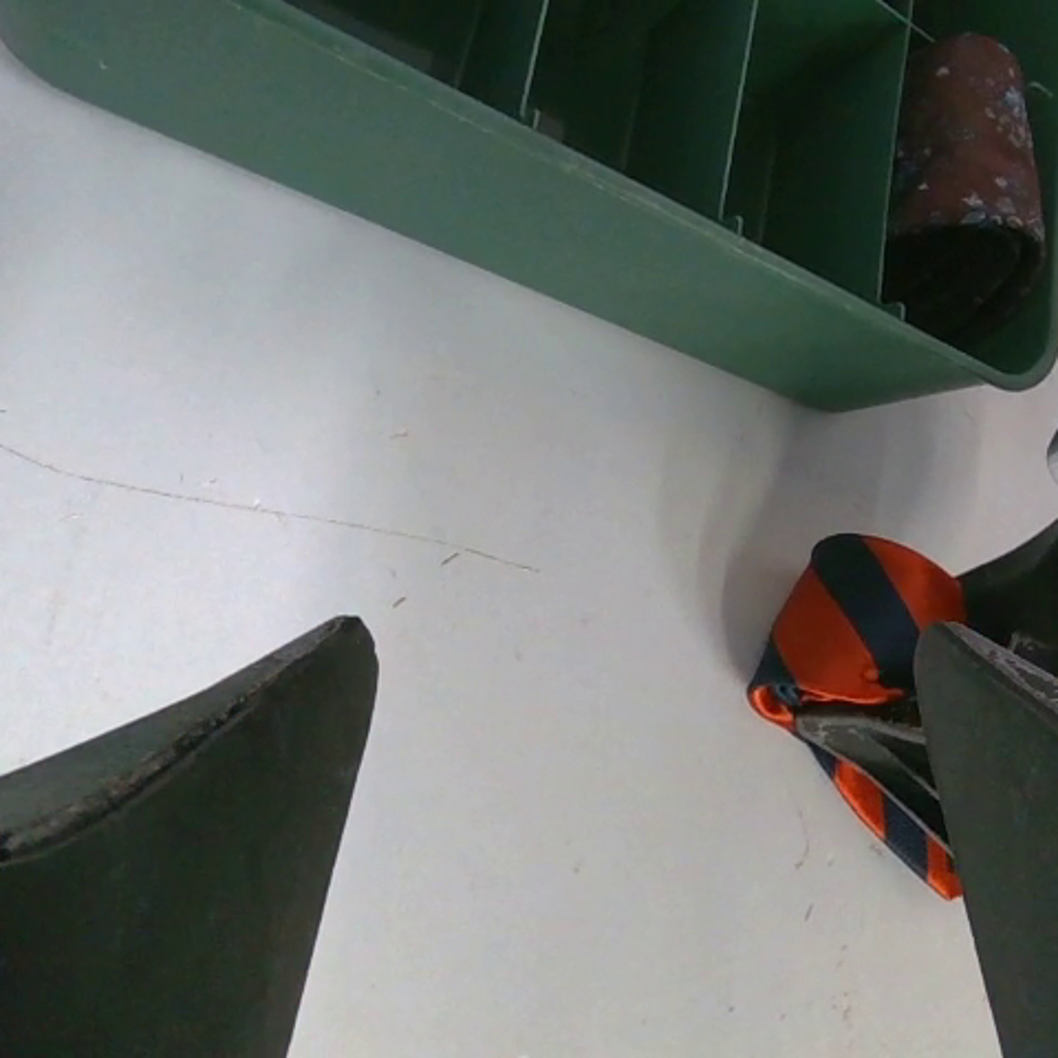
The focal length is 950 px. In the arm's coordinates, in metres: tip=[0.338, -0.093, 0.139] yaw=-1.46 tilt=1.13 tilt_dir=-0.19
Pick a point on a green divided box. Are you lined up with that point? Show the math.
Green divided box: pixel (629, 148)
Where the gripper would land if it went straight down: (385, 662)
Offset right in the image ~ 0.073 m
Offset up in the image ~ 0.172 m
Image right, in the arm's axes = (cos(yaw), sin(yaw)) = (cos(-1.46), sin(-1.46)) = (0.111, -0.994)
Image up, in the arm's axes = (-sin(yaw), cos(yaw)) = (0.994, 0.111)
Move = offset right * image right + offset up * image up = 0.073 * (0.111, -0.994) + 0.172 * (0.994, 0.111) = (0.179, -0.053) m
Goal = tip + move = (0.338, -0.093) + (0.179, -0.053) = (0.517, -0.146) m
Distance to move = sqrt(0.179**2 + (-0.053)**2) = 0.187 m
Lined up (within 0.02 m)? 0.187 >= 0.02, so no
